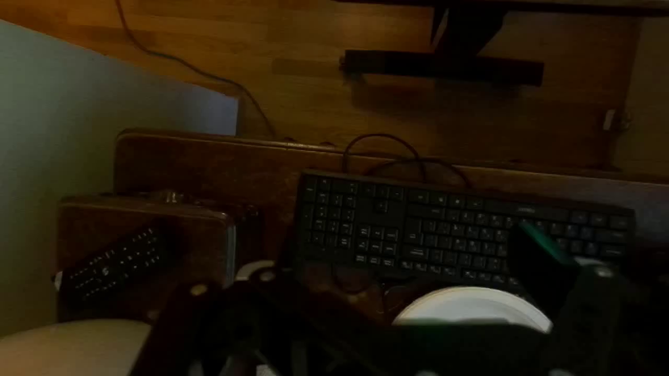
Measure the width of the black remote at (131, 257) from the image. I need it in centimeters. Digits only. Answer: 4.9
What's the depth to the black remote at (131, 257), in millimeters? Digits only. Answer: 429
